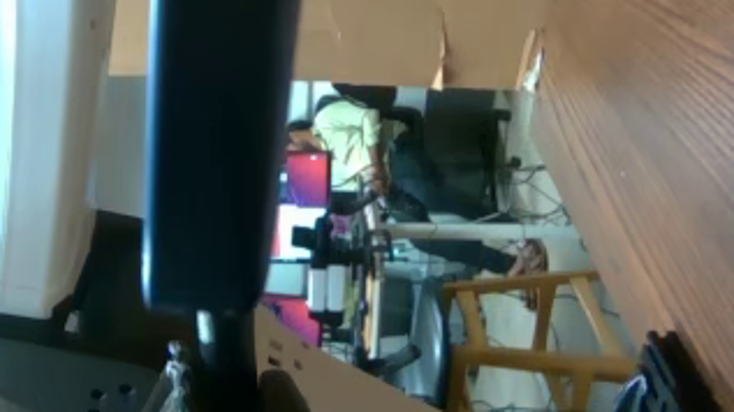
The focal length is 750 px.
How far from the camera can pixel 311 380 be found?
1.249 feet

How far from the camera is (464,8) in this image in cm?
82.9

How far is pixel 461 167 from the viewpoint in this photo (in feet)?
11.468

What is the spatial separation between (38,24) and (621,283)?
54.5 centimetres

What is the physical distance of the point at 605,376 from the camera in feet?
6.614

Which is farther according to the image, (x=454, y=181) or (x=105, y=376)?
(x=454, y=181)

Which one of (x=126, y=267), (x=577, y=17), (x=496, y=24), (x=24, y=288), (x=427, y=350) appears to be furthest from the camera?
(x=427, y=350)

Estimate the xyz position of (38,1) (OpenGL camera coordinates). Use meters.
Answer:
(-0.104, 0.064, -0.221)

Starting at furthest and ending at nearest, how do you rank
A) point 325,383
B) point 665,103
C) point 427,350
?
point 427,350, point 665,103, point 325,383

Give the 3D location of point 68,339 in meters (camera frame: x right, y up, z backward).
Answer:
(-0.124, -0.056, -0.304)

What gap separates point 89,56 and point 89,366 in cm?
13.5

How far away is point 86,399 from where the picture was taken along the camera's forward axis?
1.018 feet

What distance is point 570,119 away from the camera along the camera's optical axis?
76.8 centimetres

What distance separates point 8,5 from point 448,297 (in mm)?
1992

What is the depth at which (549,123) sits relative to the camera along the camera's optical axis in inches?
32.62

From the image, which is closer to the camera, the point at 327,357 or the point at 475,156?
the point at 327,357

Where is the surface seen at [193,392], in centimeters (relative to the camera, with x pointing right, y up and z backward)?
(-1.9, -2.0, -8.2)

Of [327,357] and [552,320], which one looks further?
[552,320]

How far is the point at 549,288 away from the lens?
2.284 meters

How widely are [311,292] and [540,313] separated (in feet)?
2.685

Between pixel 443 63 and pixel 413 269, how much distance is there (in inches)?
87.91

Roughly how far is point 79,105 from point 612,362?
196.1 cm

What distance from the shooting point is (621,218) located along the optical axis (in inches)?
25.89
